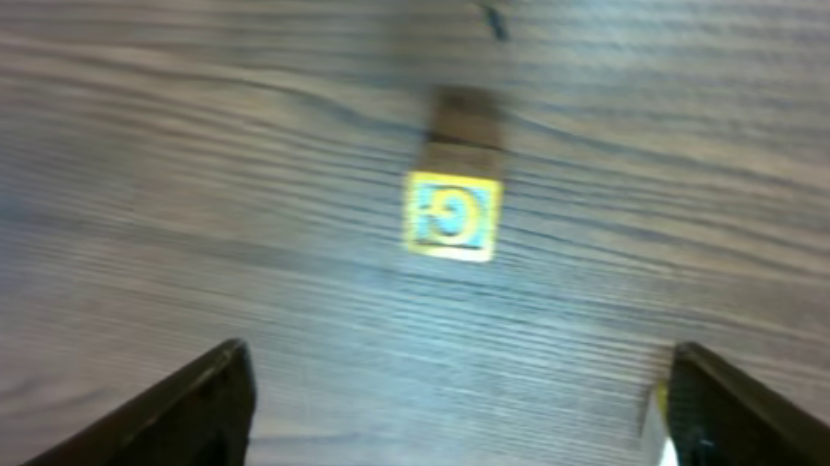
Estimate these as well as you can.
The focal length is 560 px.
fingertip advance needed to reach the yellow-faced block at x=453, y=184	9cm
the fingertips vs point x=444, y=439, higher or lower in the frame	higher
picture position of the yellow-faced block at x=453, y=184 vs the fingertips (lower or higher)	higher
